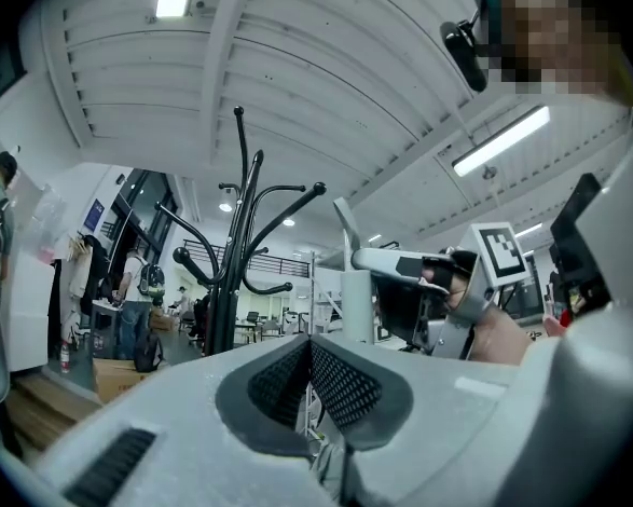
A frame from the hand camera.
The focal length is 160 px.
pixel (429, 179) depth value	183.2 centimeters
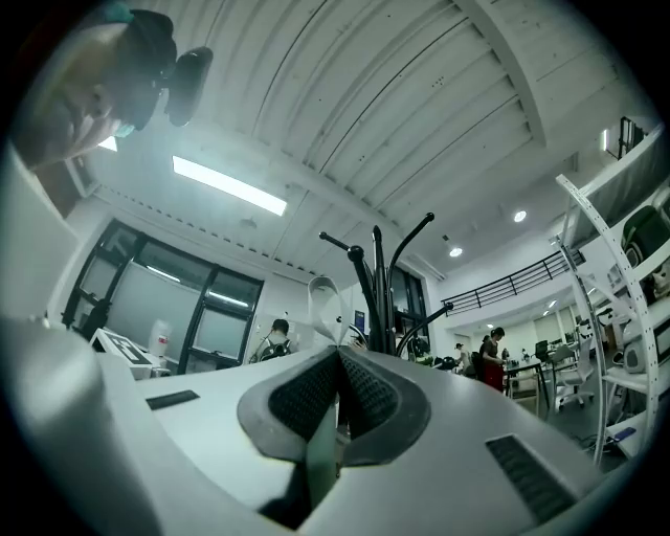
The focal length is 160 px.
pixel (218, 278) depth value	249.2 centimeters
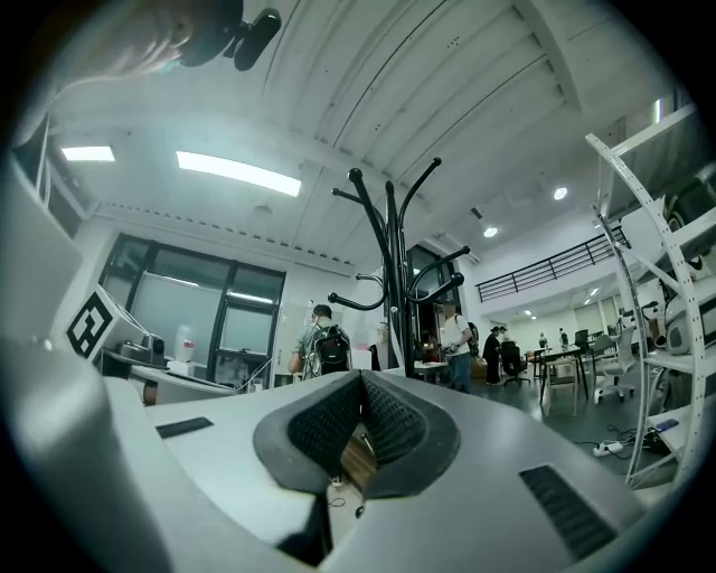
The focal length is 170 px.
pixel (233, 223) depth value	216.2 centimeters
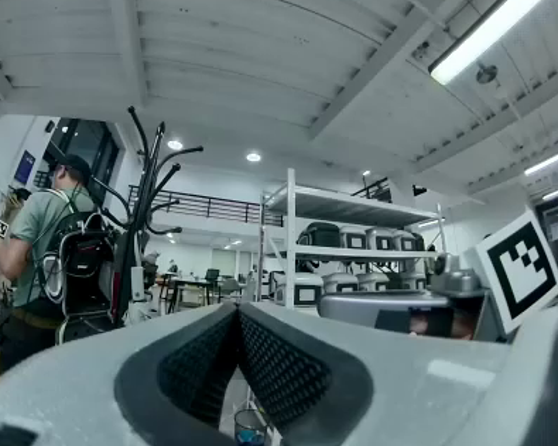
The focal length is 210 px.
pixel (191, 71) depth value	149.4 centimeters
